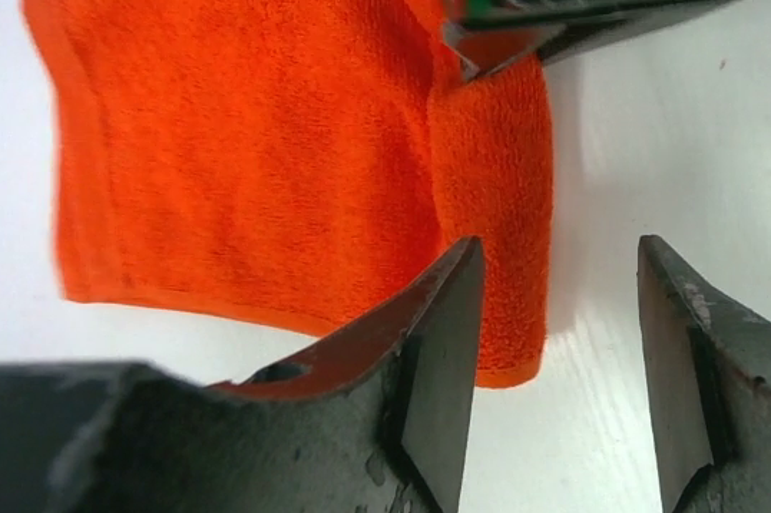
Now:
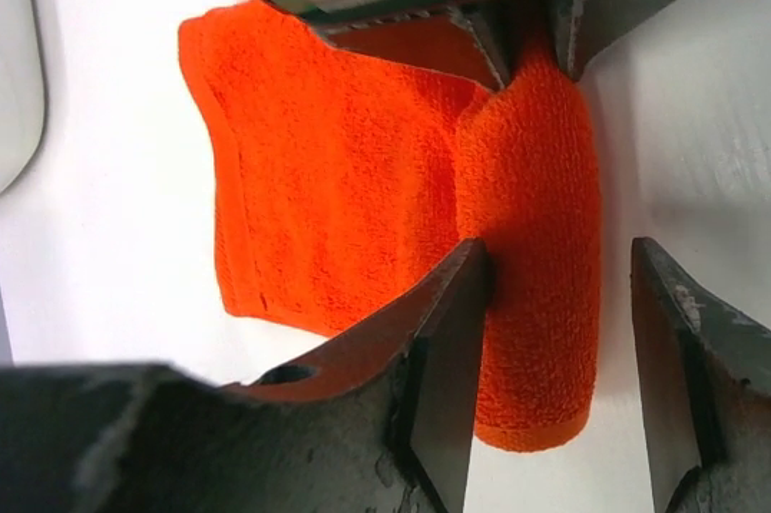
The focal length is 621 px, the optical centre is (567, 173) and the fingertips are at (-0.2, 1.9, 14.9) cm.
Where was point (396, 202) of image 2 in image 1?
[333, 174]
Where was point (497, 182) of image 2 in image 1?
[489, 154]
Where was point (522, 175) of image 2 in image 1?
[512, 149]
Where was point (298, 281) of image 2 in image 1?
[189, 258]
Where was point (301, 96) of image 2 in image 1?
[210, 62]
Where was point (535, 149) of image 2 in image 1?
[521, 127]
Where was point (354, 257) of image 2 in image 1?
[274, 229]
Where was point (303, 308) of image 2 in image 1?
[192, 287]
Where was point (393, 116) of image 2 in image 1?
[339, 90]
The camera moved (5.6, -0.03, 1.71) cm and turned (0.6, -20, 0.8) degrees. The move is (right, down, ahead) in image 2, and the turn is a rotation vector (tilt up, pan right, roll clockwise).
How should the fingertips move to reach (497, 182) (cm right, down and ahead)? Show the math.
In image 1: (489, 154)
Lens distortion: small
Corrected for the turn = (489, 154) rotated by (-0.6, 20, -0.8) degrees = (708, 160)
Shift in x = 708 - 497 = 211 px
Pixels from centre = 708 - 567 = 141 px
Depth = (focal length * move right - pixels from centre * move ahead) / shift = (621 * 5.6 - 141 * 1.71) / 211 = (3477.6 - 241.11) / 211 = 3236.49 / 211 = 15.3 cm
Right of the camera = (x - centre x) * depth / focal length = (497 - 567) * 15.3 / 621 = -1.7 cm
Down from the camera = (y - centre y) * depth / focal length = (182 - 173) * 15.3 / 621 = 0.2 cm
From the fingertips = (right, down, depth) - fingertips = (-1.7, 0.2, 15.3) - (-0.2, 1.9, 14.9) = (-1.5, -1.7, 0.4) cm
Would closing now pinch that exact spot? no
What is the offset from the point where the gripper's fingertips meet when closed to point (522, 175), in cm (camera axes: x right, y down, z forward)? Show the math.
In image 1: (512, 149)
Lens distortion: small
Corrected for the turn = (512, 149) rotated by (-0.6, 20, -0.8) degrees = (732, 154)
Shift in x = 732 - 522 = 210 px
Pixels from centre = 732 - 567 = 165 px
Depth = (focal length * move right - pixels from centre * move ahead) / shift = (621 * 5.6 - 165 * 1.71) / 210 = (3477.6 - 282.15) / 210 = 3195.45 / 210 = 15.2 cm
Right of the camera = (x - centre x) * depth / focal length = (522 - 567) * 15.2 / 621 = -1.1 cm
Down from the camera = (y - centre y) * depth / focal length = (175 - 173) * 15.2 / 621 = 0.0 cm
From the fingertips = (right, down, depth) - fingertips = (-1.1, 0.0, 15.2) - (-0.2, 1.9, 14.9) = (-0.9, -1.9, 0.3) cm
Would closing now pinch that exact spot? no
